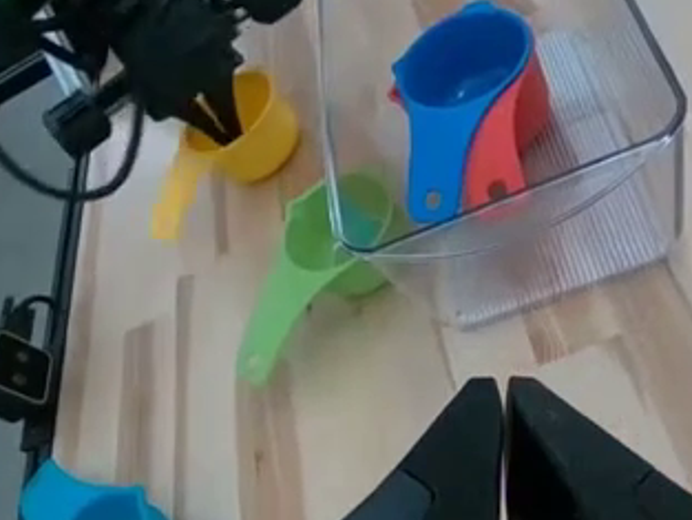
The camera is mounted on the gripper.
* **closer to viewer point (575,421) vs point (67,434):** point (575,421)
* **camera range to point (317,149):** 52.9 centimetres
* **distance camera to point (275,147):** 52.6 centimetres
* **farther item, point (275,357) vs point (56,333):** point (56,333)
